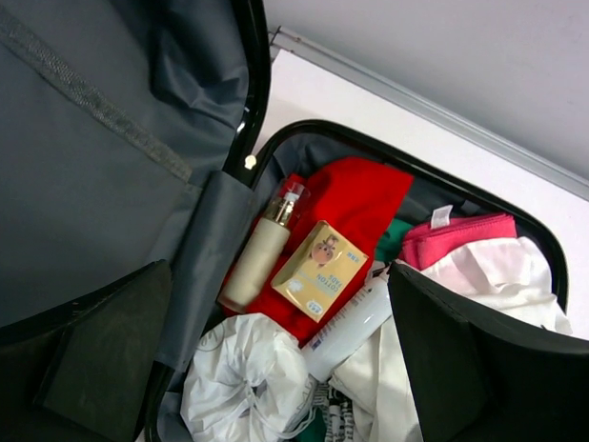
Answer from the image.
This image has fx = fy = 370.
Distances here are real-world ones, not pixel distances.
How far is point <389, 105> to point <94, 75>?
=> 18 in
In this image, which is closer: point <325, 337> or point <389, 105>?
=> point <325, 337>
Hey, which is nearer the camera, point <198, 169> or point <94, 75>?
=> point <94, 75>
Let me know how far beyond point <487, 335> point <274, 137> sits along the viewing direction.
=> 14 in
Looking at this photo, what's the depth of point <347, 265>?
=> 16 in
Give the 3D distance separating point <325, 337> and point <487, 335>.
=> 14 in
